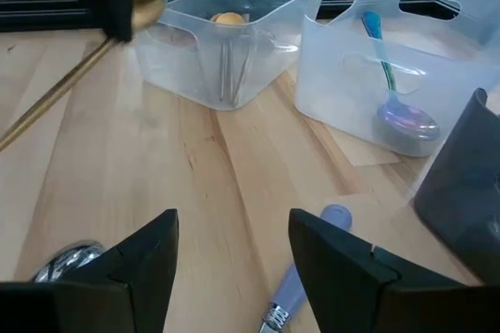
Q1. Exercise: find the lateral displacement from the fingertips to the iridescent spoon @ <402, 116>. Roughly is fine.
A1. Right by 13 centimeters

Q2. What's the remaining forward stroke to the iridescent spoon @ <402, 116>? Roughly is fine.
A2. Around 13 centimeters

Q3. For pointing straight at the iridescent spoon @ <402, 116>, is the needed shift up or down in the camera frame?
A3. Up

